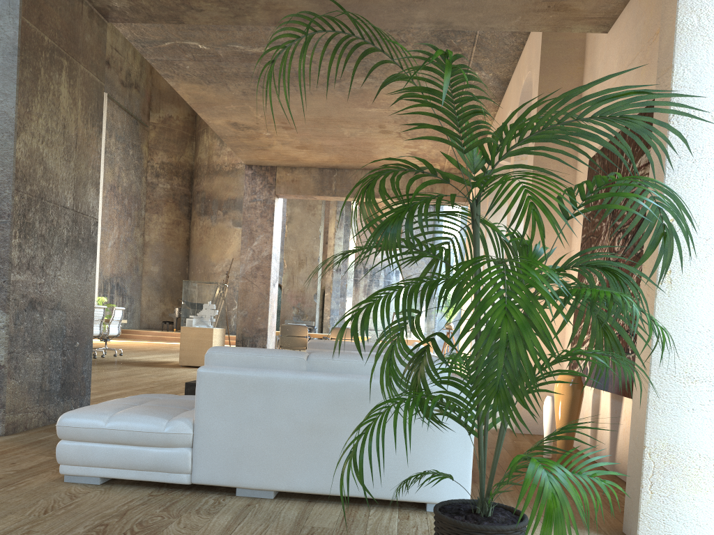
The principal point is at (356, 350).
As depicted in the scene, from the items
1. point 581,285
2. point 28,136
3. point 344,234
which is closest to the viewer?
point 581,285

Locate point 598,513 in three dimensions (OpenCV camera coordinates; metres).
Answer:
(1.21, 0.82, 3.07)

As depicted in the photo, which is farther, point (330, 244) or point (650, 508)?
point (330, 244)

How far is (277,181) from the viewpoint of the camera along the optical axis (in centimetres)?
1161

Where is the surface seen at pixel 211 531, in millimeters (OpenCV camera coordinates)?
(-584, 730, 2461)

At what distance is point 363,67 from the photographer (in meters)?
7.01

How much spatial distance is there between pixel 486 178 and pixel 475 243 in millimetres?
205

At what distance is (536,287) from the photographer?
1528mm

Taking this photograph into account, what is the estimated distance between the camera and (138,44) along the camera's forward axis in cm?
676

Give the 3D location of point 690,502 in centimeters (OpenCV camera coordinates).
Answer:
(142, 65, 260)

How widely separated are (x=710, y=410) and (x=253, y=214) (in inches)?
399

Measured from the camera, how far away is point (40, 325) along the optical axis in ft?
14.4

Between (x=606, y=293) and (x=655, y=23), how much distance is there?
3153 mm

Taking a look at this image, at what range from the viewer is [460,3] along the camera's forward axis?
4.45 metres

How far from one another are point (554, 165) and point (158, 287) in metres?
23.2

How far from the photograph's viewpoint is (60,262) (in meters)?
4.60

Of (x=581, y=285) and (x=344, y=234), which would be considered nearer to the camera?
(x=581, y=285)

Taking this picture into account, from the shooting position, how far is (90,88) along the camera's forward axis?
16.0 ft

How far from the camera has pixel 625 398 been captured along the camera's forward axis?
3908 millimetres

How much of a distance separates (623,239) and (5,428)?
4.23 metres

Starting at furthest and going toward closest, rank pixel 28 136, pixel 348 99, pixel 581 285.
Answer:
1. pixel 348 99
2. pixel 28 136
3. pixel 581 285

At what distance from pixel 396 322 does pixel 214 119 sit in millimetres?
8169

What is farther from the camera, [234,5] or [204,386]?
[234,5]
